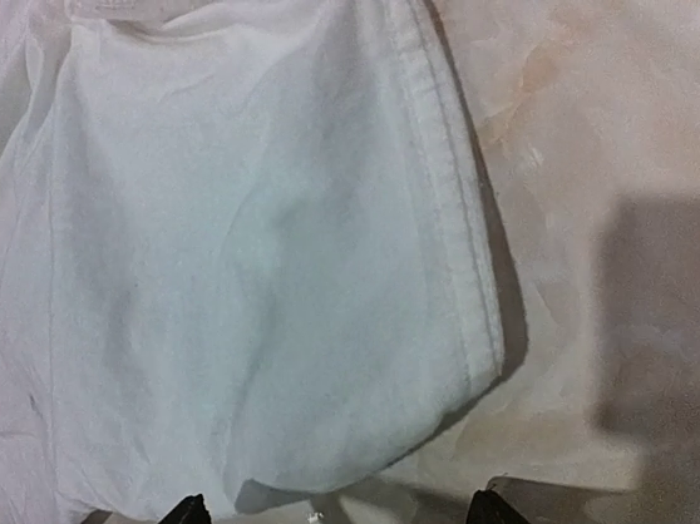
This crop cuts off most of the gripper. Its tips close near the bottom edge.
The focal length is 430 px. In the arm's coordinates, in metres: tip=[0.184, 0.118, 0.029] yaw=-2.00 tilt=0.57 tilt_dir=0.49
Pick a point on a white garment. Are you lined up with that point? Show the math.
White garment: pixel (213, 281)
Going straight down, the gripper lands at: (373, 480)
Error right in the picture: about -0.047 m
Error up in the picture: about 0.055 m
Picture right, in the arm's axes = (cos(yaw), sin(yaw)) = (cos(-2.00), sin(-2.00)) = (-0.416, -0.909)
Picture up, in the arm's axes = (-sin(yaw), cos(yaw)) = (0.909, -0.416)
Move = error right * picture right + error up * picture up = -0.047 * (-0.416, -0.909) + 0.055 * (0.909, -0.416) = (0.070, 0.020) m
Target = tip + move = (0.184, 0.118) + (0.070, 0.020) = (0.254, 0.138) m
Distance to move = sqrt(0.070^2 + 0.020^2) = 0.073 m
Lined up (within 0.02 m)? 0.073 >= 0.02, so no
